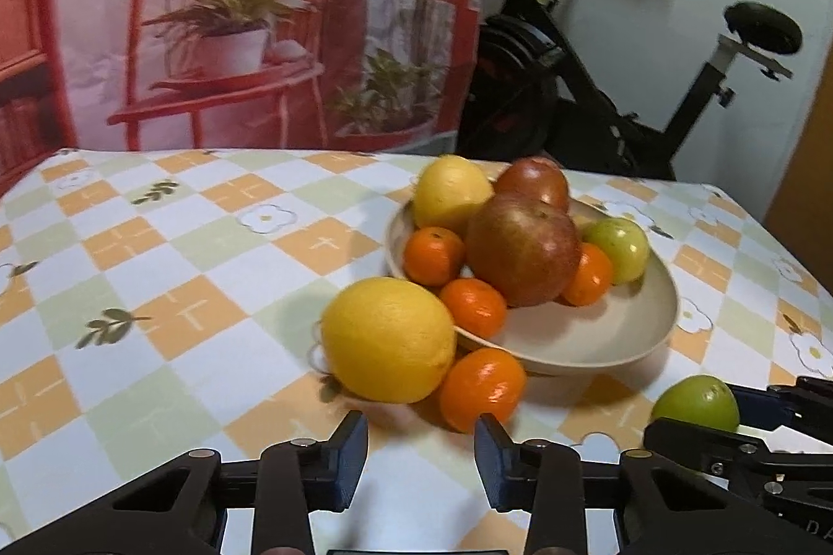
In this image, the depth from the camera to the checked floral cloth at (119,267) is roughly 10.7 in.
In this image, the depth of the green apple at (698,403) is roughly 6.7 in.
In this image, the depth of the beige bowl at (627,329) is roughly 10.8 in.
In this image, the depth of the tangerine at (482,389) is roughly 7.7 in.
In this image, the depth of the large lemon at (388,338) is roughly 7.5 in.
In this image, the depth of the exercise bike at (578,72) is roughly 42.4 in.
